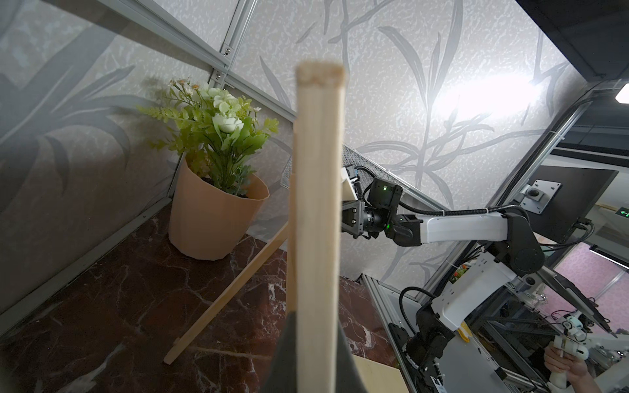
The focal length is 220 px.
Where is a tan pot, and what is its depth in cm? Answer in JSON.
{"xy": [213, 216], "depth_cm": 44.9}
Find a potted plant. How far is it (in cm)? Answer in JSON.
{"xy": [221, 194], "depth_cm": 42.9}
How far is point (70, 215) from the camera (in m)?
0.335
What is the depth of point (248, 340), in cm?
41.3
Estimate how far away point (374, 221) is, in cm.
52.9
